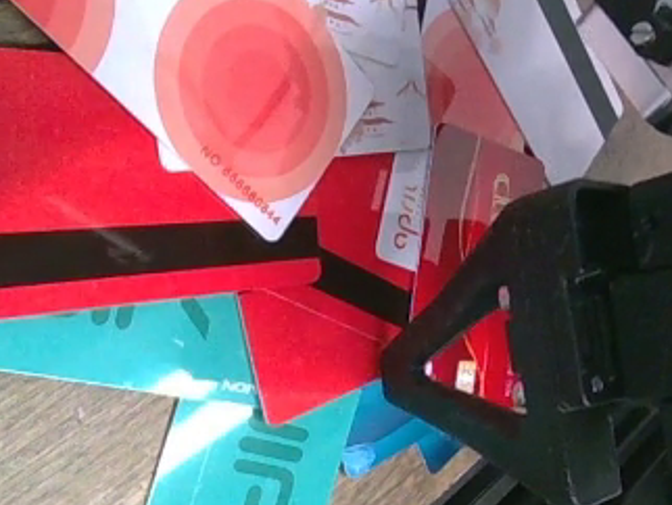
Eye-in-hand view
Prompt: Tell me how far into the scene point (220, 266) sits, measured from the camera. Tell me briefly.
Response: Its depth is about 202 mm.

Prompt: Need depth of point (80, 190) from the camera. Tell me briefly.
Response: Maybe 183 mm.

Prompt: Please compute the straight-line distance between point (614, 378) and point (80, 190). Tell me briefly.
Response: About 121 mm apart.

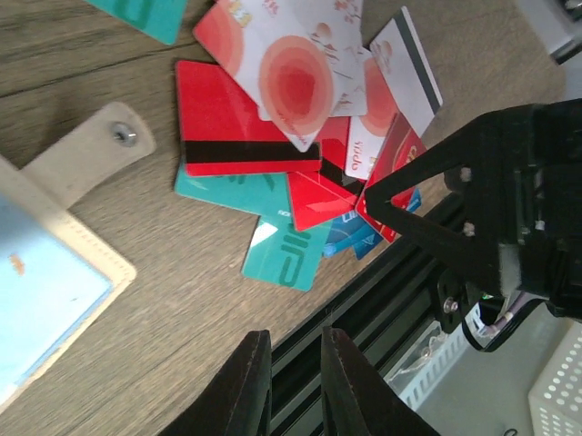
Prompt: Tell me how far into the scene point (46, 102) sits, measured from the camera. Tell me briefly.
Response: Its depth is about 139 mm.

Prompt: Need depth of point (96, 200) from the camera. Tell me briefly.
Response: Maybe 155 mm.

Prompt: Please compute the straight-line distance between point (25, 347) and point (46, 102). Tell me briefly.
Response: About 98 mm apart.

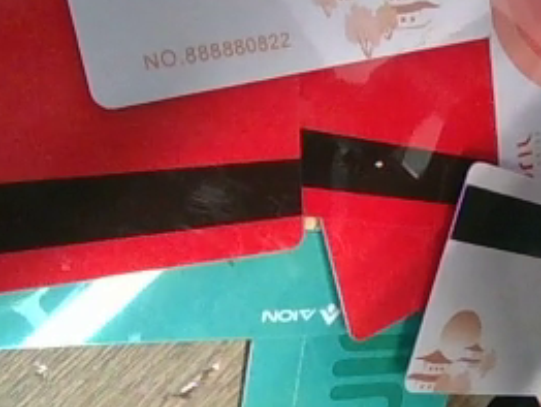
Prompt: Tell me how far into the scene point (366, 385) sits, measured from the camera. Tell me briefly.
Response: Its depth is about 180 mm.

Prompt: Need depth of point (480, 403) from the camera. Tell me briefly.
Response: Maybe 203 mm.

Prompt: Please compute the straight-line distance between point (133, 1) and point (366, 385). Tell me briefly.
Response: About 95 mm apart.

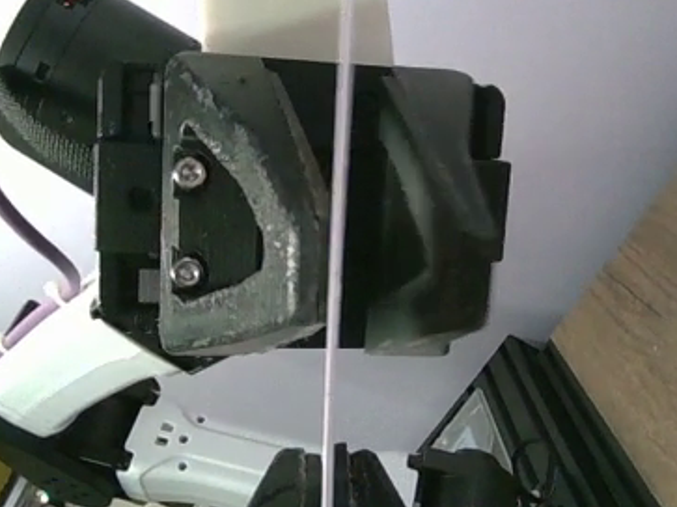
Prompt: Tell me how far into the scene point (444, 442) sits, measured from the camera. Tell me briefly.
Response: Its depth is about 804 mm.

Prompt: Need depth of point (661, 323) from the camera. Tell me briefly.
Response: Maybe 588 mm.

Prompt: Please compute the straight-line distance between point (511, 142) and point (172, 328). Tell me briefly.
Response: About 614 mm apart.

